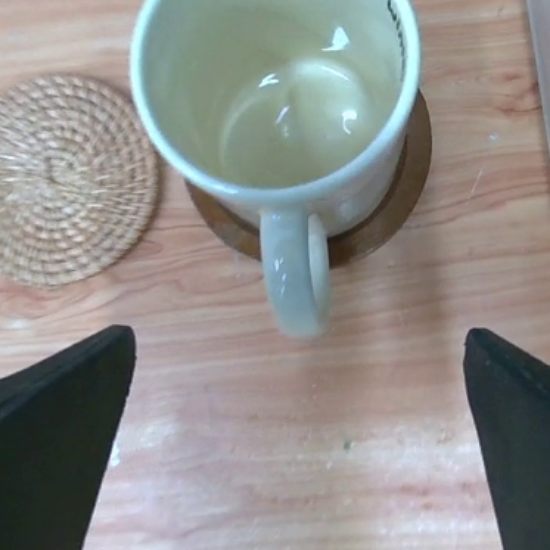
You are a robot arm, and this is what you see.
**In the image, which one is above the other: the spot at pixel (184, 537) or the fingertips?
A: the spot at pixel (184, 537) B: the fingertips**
B

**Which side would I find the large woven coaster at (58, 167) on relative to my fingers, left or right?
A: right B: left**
B

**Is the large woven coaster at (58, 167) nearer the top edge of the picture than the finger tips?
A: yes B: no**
A

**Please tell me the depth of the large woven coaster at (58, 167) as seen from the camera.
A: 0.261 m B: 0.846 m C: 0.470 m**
A

